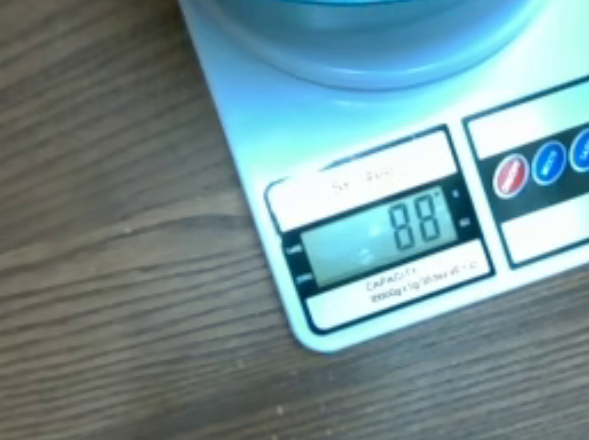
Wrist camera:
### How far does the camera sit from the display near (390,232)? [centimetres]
That's 26.1 cm.

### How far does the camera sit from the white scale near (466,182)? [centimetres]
That's 26.1 cm.

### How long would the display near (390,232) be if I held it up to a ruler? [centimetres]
It comes to about 5.0 cm.

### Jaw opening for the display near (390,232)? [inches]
0.8 in

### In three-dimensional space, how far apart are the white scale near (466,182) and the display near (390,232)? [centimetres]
Just about 3.2 cm.

